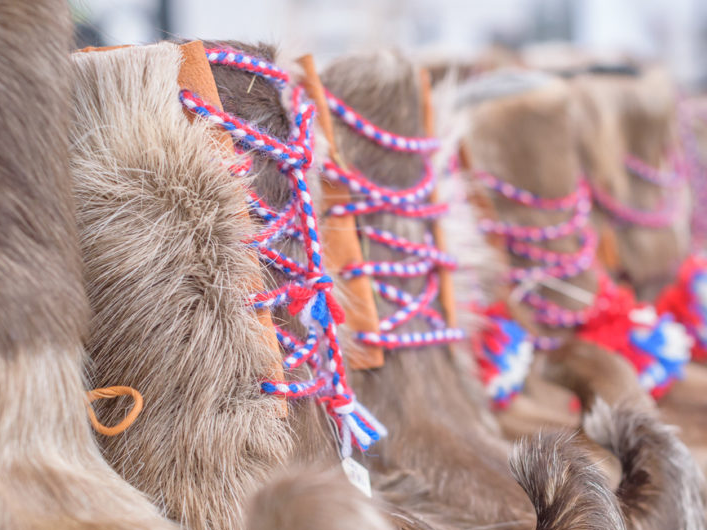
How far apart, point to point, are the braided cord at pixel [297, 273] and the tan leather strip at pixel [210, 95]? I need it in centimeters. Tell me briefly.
~8.0 cm
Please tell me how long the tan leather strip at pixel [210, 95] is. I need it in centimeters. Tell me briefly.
I'd say 15.3 cm.
